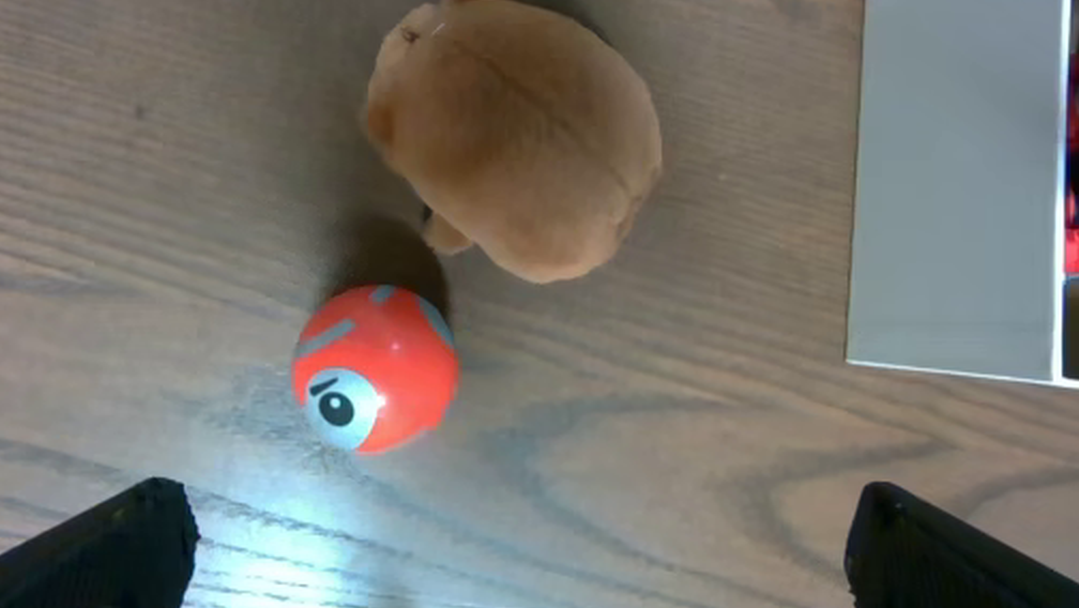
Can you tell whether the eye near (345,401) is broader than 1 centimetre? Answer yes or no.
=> yes
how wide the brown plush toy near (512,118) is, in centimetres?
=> approximately 10.1 centimetres
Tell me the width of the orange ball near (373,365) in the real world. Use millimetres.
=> approximately 55 millimetres
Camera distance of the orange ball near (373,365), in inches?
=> approximately 8.8 inches
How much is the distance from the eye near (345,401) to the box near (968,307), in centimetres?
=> approximately 22.1 centimetres
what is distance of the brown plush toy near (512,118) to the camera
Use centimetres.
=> approximately 21.6 centimetres
